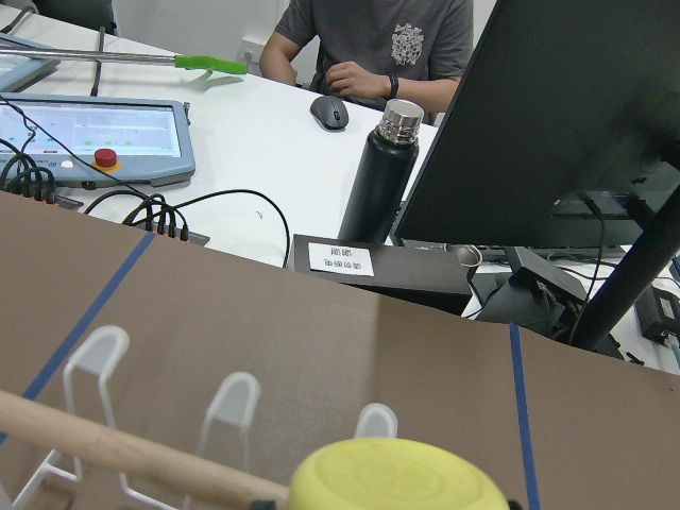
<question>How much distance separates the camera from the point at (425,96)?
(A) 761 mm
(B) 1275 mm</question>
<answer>(B)</answer>
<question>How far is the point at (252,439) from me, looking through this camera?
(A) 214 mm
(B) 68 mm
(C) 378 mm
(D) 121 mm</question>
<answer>(C)</answer>
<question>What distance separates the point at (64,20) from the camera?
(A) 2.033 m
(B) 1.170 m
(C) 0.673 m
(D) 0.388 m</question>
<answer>(B)</answer>
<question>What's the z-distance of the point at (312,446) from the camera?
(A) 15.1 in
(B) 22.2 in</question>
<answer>(A)</answer>
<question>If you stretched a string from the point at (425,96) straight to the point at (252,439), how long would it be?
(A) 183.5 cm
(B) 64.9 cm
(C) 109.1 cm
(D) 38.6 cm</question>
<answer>(C)</answer>
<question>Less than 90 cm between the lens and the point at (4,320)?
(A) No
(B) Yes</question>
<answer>(B)</answer>
